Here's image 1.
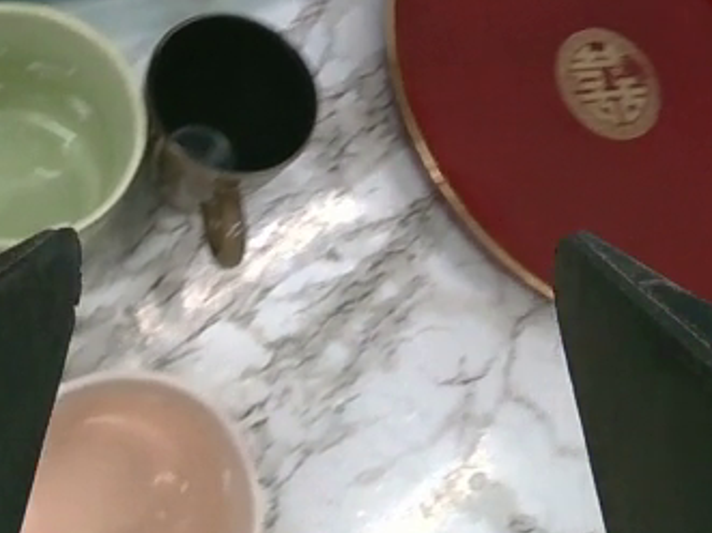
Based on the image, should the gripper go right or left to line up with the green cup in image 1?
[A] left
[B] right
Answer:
[A] left
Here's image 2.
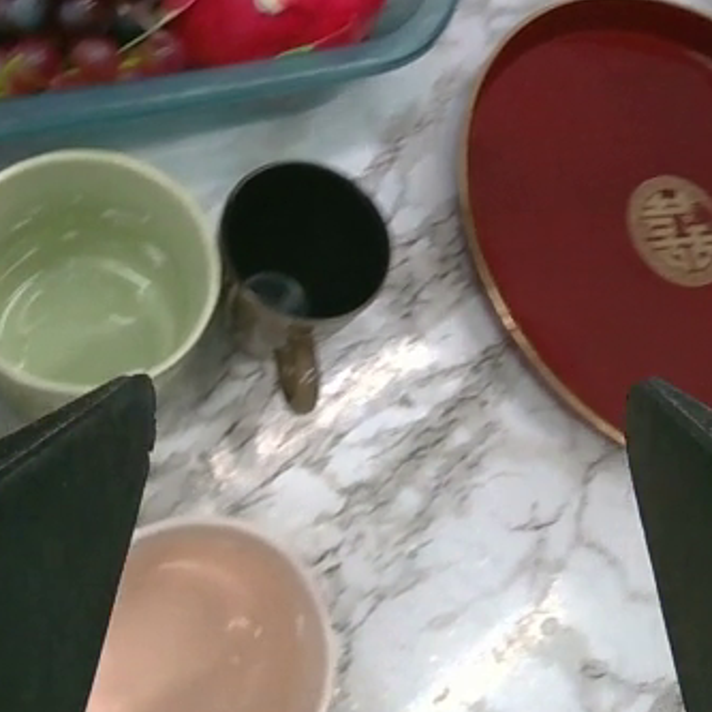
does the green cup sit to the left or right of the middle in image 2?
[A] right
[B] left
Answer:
[B] left
